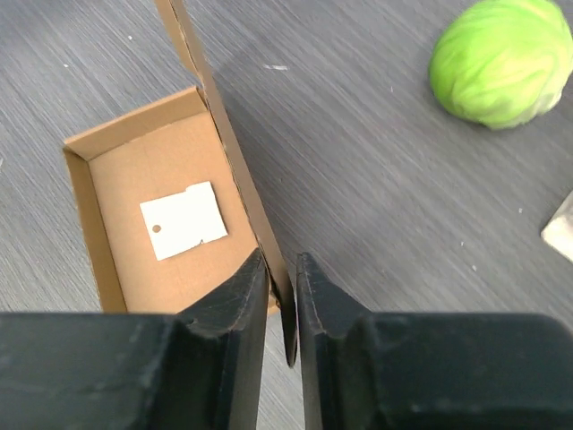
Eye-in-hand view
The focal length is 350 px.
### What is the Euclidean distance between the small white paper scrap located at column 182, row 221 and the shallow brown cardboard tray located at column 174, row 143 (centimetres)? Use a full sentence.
The Euclidean distance from the small white paper scrap located at column 182, row 221 to the shallow brown cardboard tray located at column 174, row 143 measures 7.7 centimetres.

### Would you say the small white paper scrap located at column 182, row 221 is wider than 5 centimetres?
Yes.

